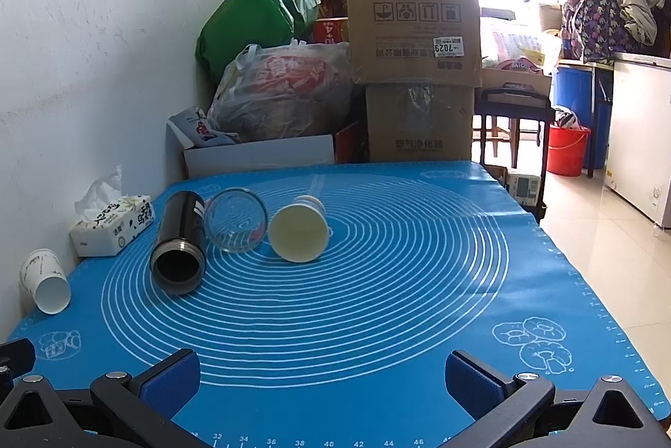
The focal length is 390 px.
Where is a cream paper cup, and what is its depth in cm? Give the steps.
Pixel: (301, 227)
Edges: (273, 250), (325, 216)
Size in pixels = √((325 − 273)² + (250 − 216)²) = 62 px
Actual size ≈ 7.0 cm
Depth = focal length × actual size / size in pixels = 390 × 7.0 / 62 = 44.0 cm
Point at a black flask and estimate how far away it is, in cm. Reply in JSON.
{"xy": [179, 250], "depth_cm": 36.9}
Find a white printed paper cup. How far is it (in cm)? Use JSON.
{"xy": [44, 282], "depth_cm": 35.6}
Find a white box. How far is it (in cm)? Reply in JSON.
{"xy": [257, 155], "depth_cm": 78.0}
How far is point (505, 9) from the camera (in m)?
2.352
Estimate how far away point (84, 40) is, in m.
0.459
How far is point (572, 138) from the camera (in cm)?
189.5
